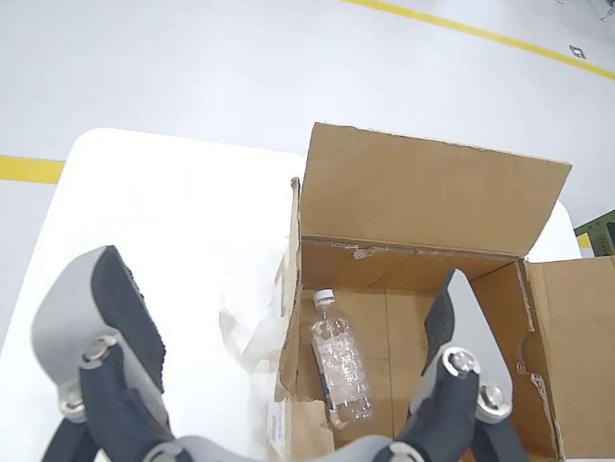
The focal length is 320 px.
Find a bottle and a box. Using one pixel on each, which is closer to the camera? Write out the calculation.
Bottle: pixel (341, 360), depth ≈ 41.8 cm
Box: pixel (423, 215), depth ≈ 35.3 cm
Compare the depths: 35.3 < 41.8
Closer to the camera: box
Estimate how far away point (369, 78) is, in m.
1.609
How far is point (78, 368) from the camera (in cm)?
8.2
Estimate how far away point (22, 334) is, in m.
0.405
